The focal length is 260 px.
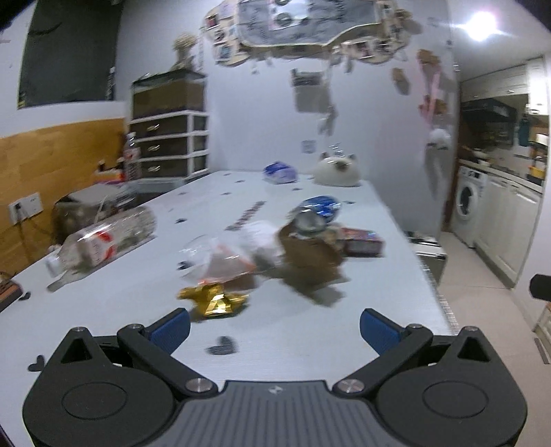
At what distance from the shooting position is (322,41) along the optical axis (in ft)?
2.624

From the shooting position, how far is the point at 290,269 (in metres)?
0.363

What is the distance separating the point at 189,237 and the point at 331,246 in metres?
0.284

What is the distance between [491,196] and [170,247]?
269.5cm

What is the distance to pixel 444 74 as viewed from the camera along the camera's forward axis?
738 mm

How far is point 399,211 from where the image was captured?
106.6 cm

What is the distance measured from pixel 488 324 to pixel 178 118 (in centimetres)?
206.3

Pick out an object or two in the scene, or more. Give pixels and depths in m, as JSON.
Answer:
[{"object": "long pale grey table", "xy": [309, 330], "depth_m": 0.253}, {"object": "white cat-shaped ornament", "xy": [335, 170], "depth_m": 0.870}]

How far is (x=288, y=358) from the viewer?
0.218 meters

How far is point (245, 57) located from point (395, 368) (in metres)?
1.254

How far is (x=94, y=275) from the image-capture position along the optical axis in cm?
32.8

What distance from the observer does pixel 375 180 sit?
104.0 cm

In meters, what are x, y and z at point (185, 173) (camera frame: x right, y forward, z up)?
(-0.373, 0.990, 0.323)

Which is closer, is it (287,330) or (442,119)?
(287,330)

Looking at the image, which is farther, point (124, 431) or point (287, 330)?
point (287, 330)

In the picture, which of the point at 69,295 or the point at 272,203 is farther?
the point at 272,203

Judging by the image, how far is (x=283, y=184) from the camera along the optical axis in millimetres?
897

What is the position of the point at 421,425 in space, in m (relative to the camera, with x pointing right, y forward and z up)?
(0.033, 0.040, -0.039)
